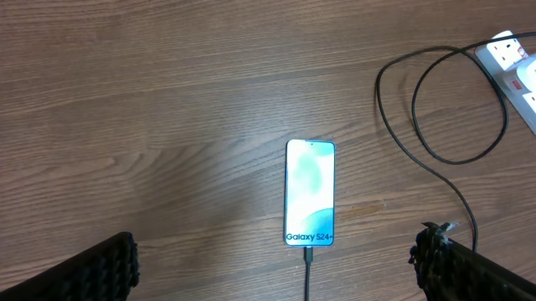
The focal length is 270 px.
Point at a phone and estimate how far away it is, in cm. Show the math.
Pixel: (310, 191)
Edges: (309, 245), (310, 141)
Apparent span = √((310 - 309)² + (245 - 141)²) = 104 px
Real span ≈ 15.7 cm
Distance from the camera = focal length × real span / apparent span = 270 × 15.7 / 104 = 40.8 cm
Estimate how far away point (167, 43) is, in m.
0.409
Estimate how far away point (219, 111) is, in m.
0.411
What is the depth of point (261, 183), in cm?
41.1
